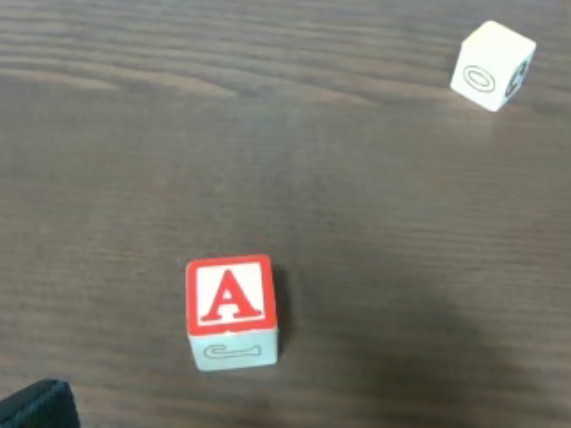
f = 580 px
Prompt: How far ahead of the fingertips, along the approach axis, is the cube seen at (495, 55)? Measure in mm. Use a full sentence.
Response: The along-axis distance from the fingertips to the cube seen at (495, 55) works out to 225 mm.

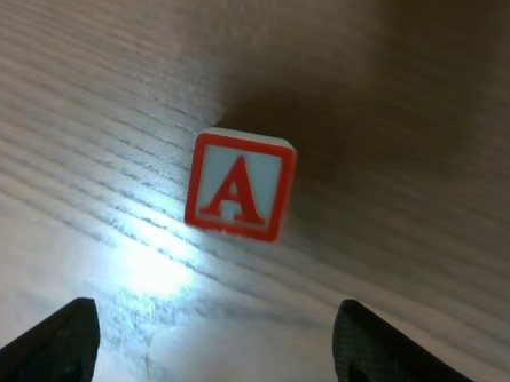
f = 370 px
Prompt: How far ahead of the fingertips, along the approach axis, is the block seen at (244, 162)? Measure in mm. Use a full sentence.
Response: The along-axis distance from the fingertips to the block seen at (244, 162) works out to 28 mm.

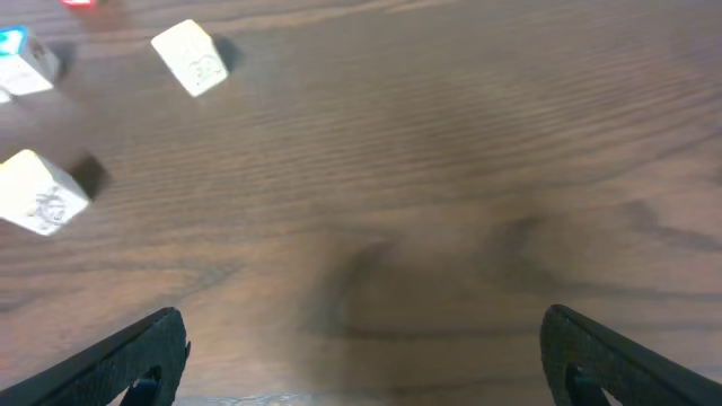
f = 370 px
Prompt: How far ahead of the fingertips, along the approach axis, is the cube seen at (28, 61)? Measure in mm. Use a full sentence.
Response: The along-axis distance from the fingertips to the cube seen at (28, 61) works out to 191 mm.

